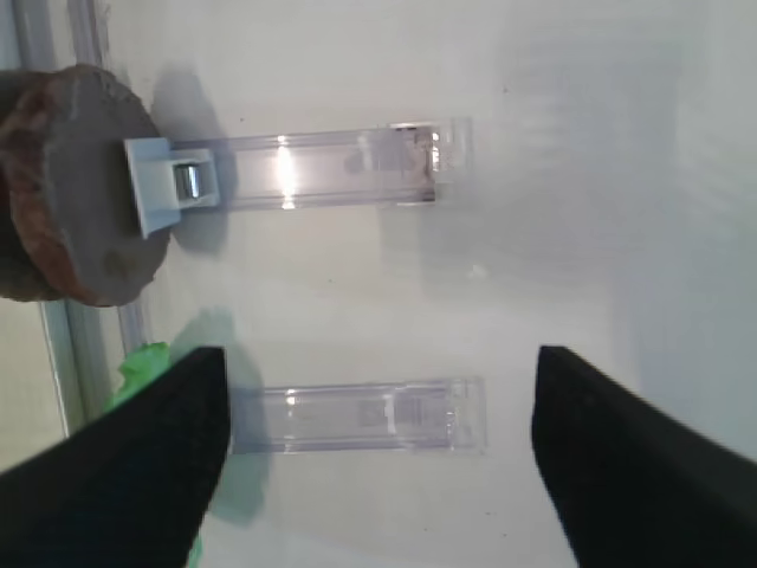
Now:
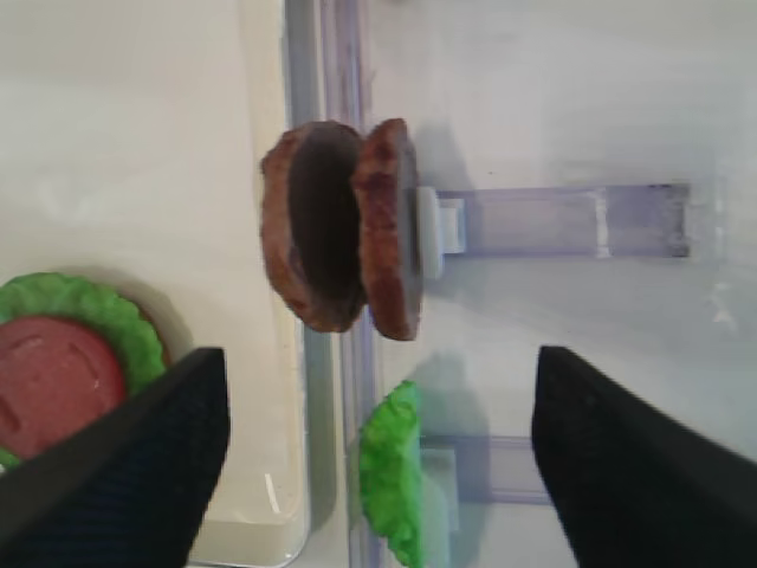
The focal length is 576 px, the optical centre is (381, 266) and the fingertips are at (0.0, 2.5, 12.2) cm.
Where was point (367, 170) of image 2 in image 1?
[7, 128]
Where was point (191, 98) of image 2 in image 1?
out of view
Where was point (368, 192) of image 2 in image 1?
[6, 152]
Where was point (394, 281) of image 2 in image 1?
[57, 246]
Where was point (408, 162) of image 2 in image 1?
[108, 113]
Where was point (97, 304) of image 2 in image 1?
out of view
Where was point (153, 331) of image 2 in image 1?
out of view
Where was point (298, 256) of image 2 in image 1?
out of view
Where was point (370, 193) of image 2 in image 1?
[8, 153]
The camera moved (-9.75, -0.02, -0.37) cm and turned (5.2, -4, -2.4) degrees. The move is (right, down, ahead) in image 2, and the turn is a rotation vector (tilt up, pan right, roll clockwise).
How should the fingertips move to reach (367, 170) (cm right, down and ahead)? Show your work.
In image 1: (7, 128)
Lens distortion: small
Corrected for the turn = (7, 128) rotated by (-5.2, 4, 2.4) degrees = (72, 173)
Parallax in x = 72 − 367 = -295 px
Pixels from centre = 72 − 381 = -309 px
Depth = (focal length × move right − pixels from centre × move ahead) ÷ parallax = (576 × (-9.75) − (-309) × (-0.37)) ÷ (-295) = (-5616 − 114.33) ÷ (-295) = -5730.33 ÷ (-295) = 19.4 cm
Right of the camera = (x − centre x) × depth ÷ focal length = (367 − 381) × 19.4 ÷ 576 = -0.5 cm
Down from the camera = (y − centre y) × depth ÷ focal length = (170 − 266) × 19.4 ÷ 576 = -3.2 cm
Offset = (right, down, depth) − fingertips = (-0.5, -3.2, 19.4) − (0.0, 2.5, 12.2) = (-0.5, -5.7, 7.2) cm
Between the fingers? no
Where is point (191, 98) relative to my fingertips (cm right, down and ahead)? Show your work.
In image 1: out of view, so can't triangulate
Depth by eye ≈ 29.8 cm
Right of the camera = (x − centre x) × depth ÷ focal length = (191 − 381) × 29.8 ÷ 576 = -9.8 cm
Down from the camera = (y − centre y) × depth ÷ focal length = (98 − 266) × 29.8 ÷ 576 = -8.7 cm
Offset = (right, down, depth) − fingertips = (-9.8, -8.7, 29.8) − (0.0, 2.5, 12.2) = (-9.8, -11.2, 17.6) cm
Between the fingers? no
